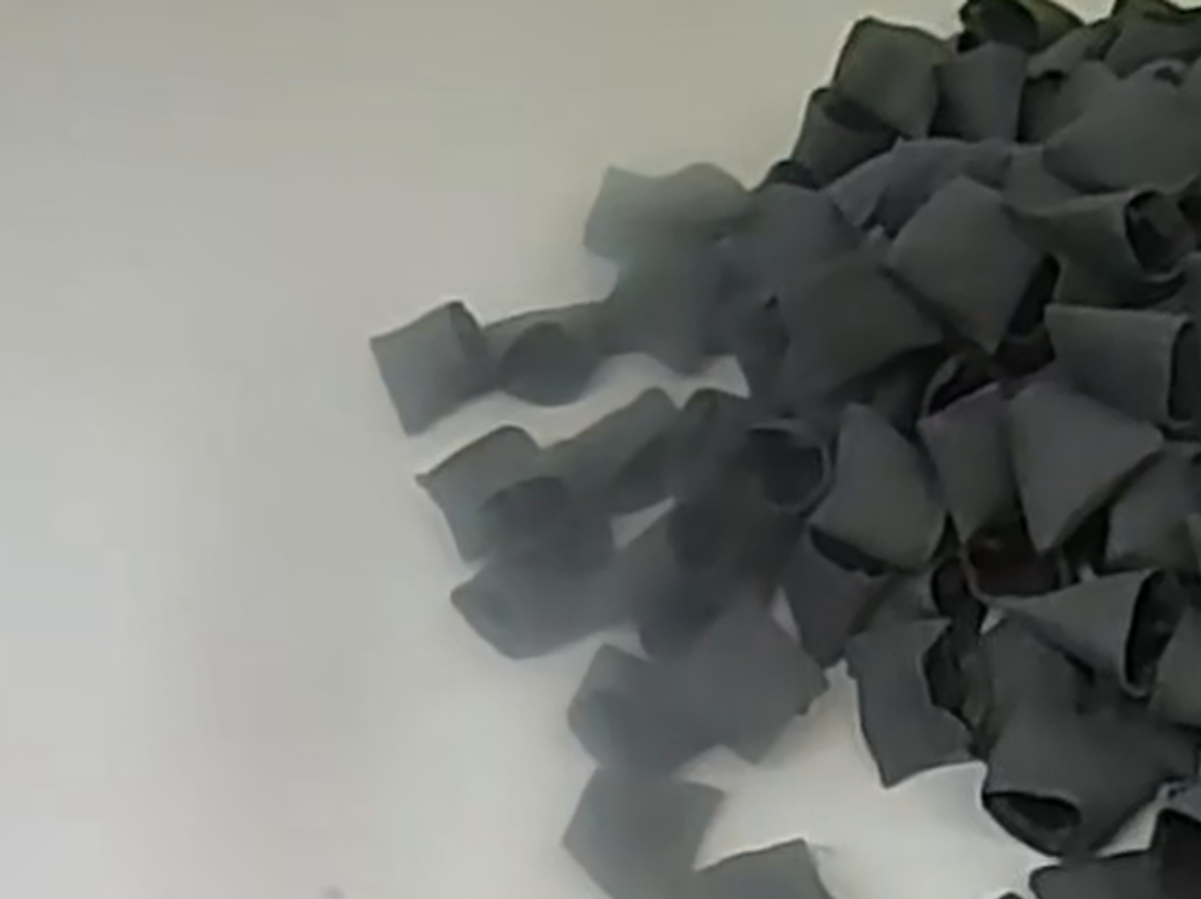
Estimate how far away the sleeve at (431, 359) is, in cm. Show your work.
Edges: (386, 389), (486, 340)
True span ≈ 3.6 cm
Apparent span = sqrt((486 - 386)^2 + (389 - 340)^2) = 111 px
Focal length ≈ 1680 px
Distance from the camera = focal length * true span / apparent span = 1680 * 3.6 / 111 = 54.5 cm
